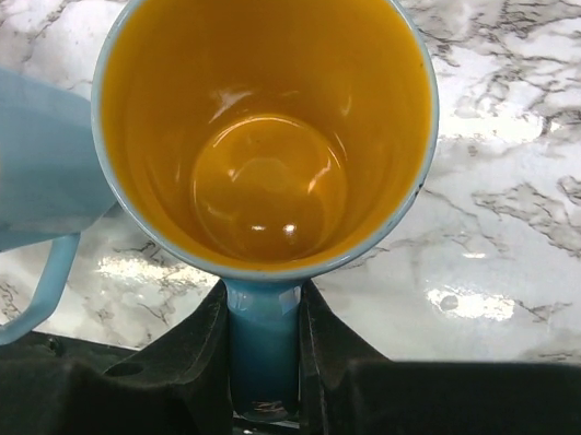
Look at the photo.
camera-to-pixel <386, 2> distance: 11cm
Distance (pixel <518, 243>, pixel <416, 266>): 5cm
Euclidean distance pixel <197, 237> to pixel <542, 305>: 19cm
